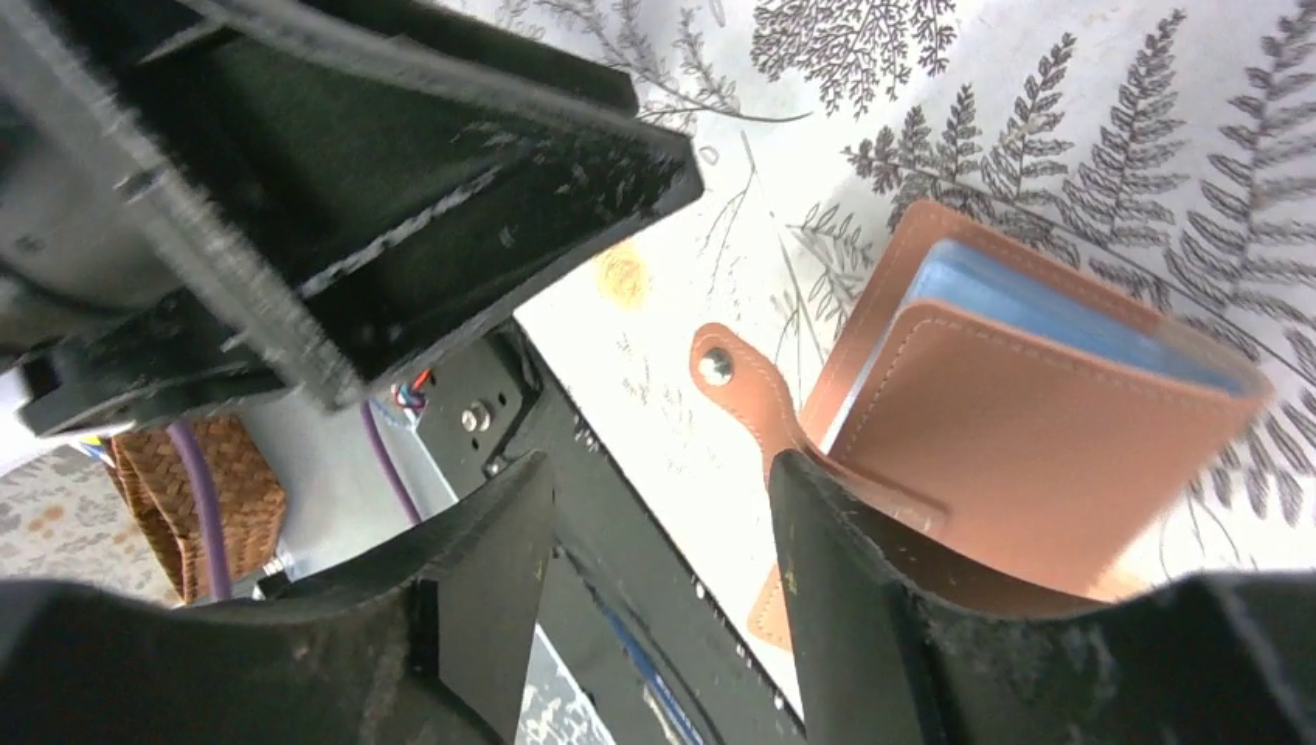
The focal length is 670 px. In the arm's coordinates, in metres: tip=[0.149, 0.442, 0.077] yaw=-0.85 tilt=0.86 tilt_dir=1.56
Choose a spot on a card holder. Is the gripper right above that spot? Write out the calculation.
Card holder: pixel (1021, 438)
Where the gripper would land: (803, 388)
Error right in the image ≈ 0.062 m
Error up in the image ≈ 0.010 m, after correcting for the viewing angle (in raw pixels, the point is below the landing spot)
Image right, in the arm's axes = (cos(yaw), sin(yaw)) = (cos(-0.85), sin(-0.85)) = (0.660, -0.751)
Image up, in the arm's axes = (-sin(yaw), cos(yaw)) = (0.751, 0.660)
Move = error right × image right + error up × image up = 0.062 × (0.660, -0.751) + 0.010 × (0.751, 0.660) = (0.048, -0.040) m
Target = tip + move = (0.149, 0.442) + (0.048, -0.040) = (0.197, 0.402) m
Distance to move = √(0.048² + (-0.040)²) = 0.062 m
Lined up (within 0.02 m)? 0.062 ≥ 0.02, so no
